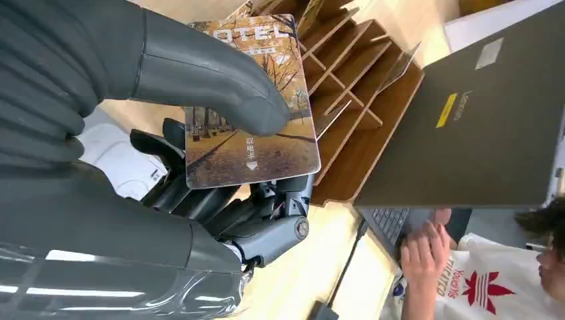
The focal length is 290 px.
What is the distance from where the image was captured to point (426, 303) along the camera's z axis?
56.3 centimetres

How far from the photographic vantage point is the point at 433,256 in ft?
1.739

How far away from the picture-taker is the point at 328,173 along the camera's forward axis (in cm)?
27.6

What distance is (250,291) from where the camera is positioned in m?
0.357
